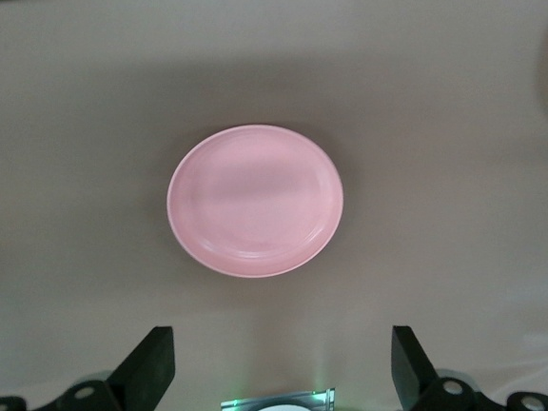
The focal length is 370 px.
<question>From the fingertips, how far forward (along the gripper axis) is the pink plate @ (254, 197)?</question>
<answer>27.7 centimeters.</answer>
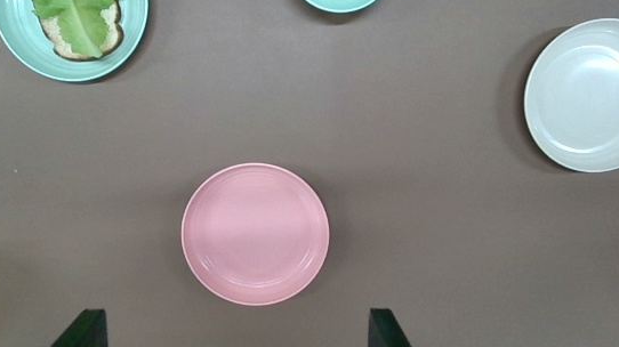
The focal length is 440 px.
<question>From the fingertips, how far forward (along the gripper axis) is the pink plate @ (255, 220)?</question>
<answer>44.0 centimeters.</answer>
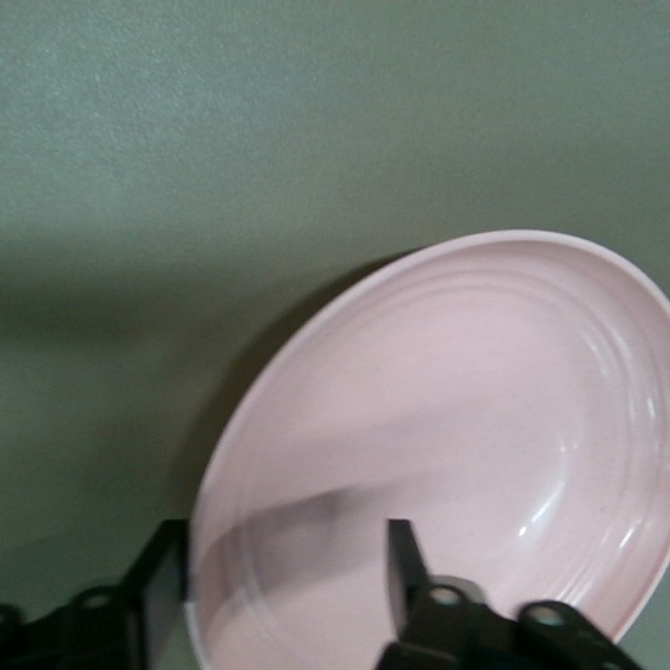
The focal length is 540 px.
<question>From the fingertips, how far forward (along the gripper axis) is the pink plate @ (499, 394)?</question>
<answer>1.9 centimeters.</answer>
